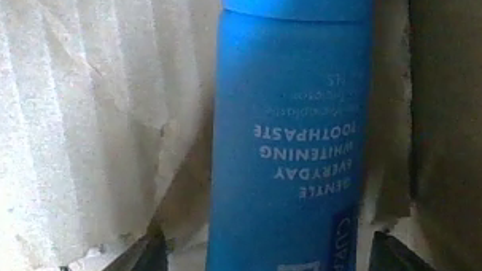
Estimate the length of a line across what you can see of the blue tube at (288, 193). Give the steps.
Real size ≈ 3.1 cm
Edge pixels: (212, 188), (358, 199)
Size in the image = √((358 - 212)² + (199 - 188)²) = 146 px
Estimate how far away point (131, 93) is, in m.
0.138
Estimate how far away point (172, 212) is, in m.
0.148
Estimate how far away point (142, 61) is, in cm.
13.7
